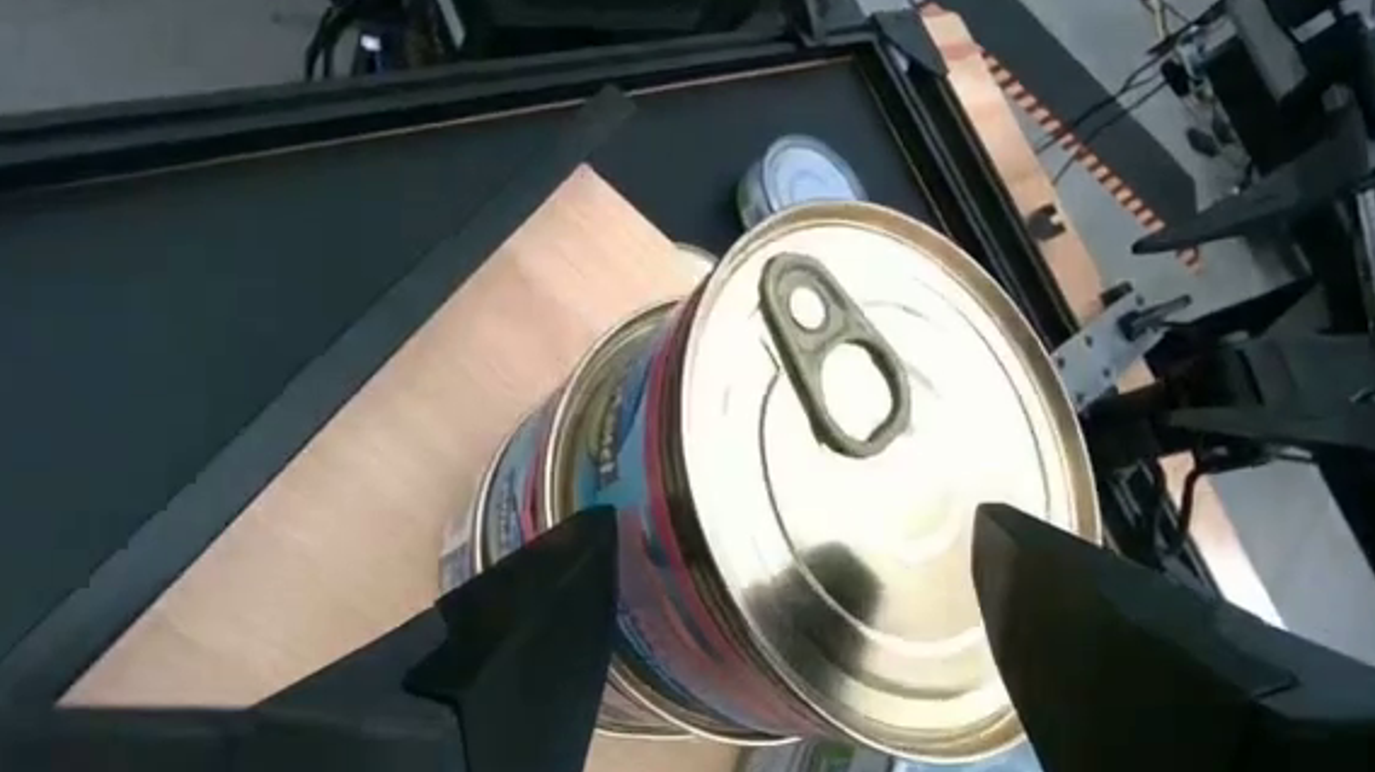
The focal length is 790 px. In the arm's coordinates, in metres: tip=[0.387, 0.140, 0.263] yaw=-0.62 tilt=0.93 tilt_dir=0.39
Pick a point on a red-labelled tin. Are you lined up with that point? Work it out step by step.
Red-labelled tin: at (867, 490)
Where the gripper would land if it went straight down: (788, 550)
Offset right in the picture: about 0.015 m
Offset up in the picture: about 0.010 m
Picture right, in the arm's axes = (cos(yaw), sin(yaw)) = (cos(-0.62), sin(-0.62)) = (0.814, -0.581)
Picture up, in the arm's axes = (-sin(yaw), cos(yaw)) = (0.581, 0.814)
Move = offset right * picture right + offset up * picture up = 0.015 * (0.814, -0.581) + 0.010 * (0.581, 0.814) = (0.018, -0.001) m
Target = tip + move = (0.387, 0.140) + (0.018, -0.001) = (0.405, 0.139) m
Length of the move = sqrt(0.018^2 + (-0.001)^2) = 0.018 m
Lined up (within 0.02 m)? 0.018 < 0.02, so yes
